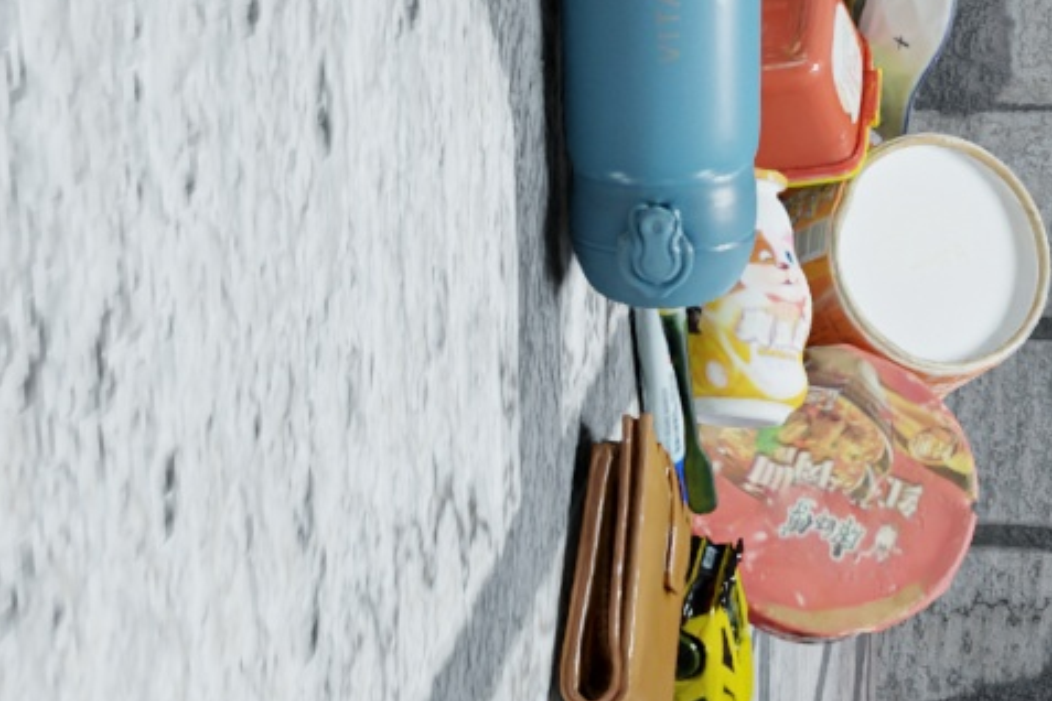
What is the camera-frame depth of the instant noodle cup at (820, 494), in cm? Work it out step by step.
Edge pixels: (837, 345), (837, 639)
Physical size across the view ≈ 14.2 cm
Apparent size = 639 − 345 = 294 px
Focal length ≈ 2020 px
Distance = focal length × physical size ÷ apparent size = 2020 × 14.2 ÷ 294 = 97.6 cm
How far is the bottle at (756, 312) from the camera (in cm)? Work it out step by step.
Edge pixels: (762, 172), (744, 428)
Physical size across the view ≈ 11.0 cm
Apparent size = √((762 − 744)² + (428 − 172)²) = 257 px
Distance = focal length × physical size ÷ apparent size = 2020 × 11.0 ÷ 257 = 86.5 cm
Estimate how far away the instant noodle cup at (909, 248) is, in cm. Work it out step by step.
Edge pixels: (941, 133), (941, 393)
Physical size across the view ≈ 13.2 cm
Apparent size = 393 − 133 = 260 px
Distance = focal length × physical size ÷ apparent size = 2020 × 13.2 ÷ 260 = 102.6 cm
